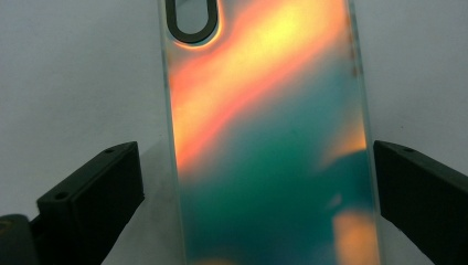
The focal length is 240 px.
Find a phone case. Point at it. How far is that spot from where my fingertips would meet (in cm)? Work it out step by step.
Where the fingertips would meet: at (254, 148), depth ≈ 11.4 cm
Phone case: at (270, 144), depth ≈ 9.9 cm
Forward = object depth − fingertip depth = 9.9 − 11.4 = -1.5 cm
Right of the fingertips ≈ 0.6 cm
Down from the fingertips ≈ -0.3 cm
Straight-line distance = √(forward² + right² + down²) = √((-1.5)² + 0.6² + (-0.3)²) = 1.6 cm
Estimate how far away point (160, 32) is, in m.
0.105
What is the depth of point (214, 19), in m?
0.103
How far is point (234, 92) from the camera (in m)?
0.101
